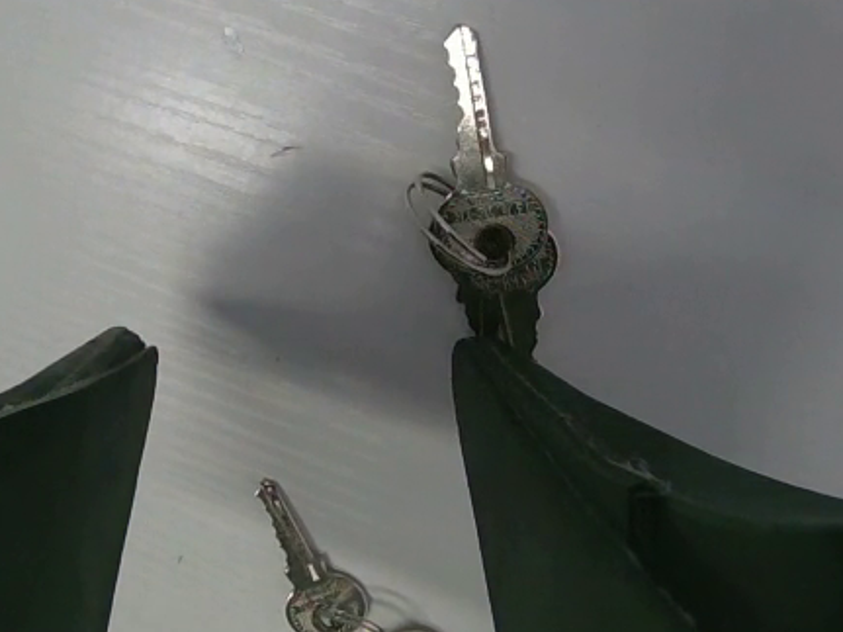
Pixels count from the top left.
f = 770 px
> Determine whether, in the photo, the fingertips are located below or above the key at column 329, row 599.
Above.
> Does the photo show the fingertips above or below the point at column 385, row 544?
Above.
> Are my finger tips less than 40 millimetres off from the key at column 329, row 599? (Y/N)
N.
